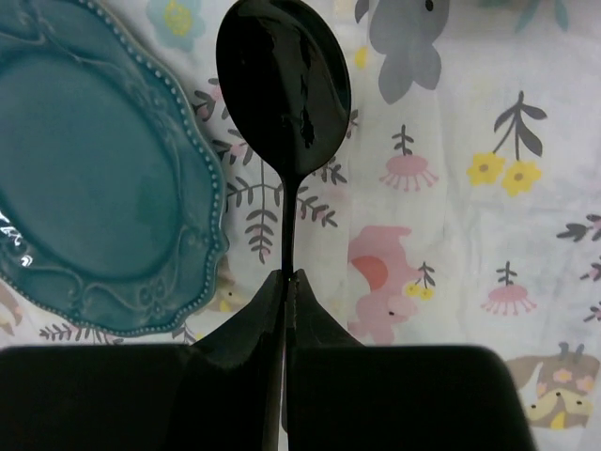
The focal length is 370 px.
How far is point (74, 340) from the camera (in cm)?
29.7
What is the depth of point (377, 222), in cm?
18.0
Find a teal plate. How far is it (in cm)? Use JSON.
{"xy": [114, 241], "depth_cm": 22.6}
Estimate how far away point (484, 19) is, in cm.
13.4
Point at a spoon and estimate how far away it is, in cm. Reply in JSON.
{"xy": [283, 72], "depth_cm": 11.2}
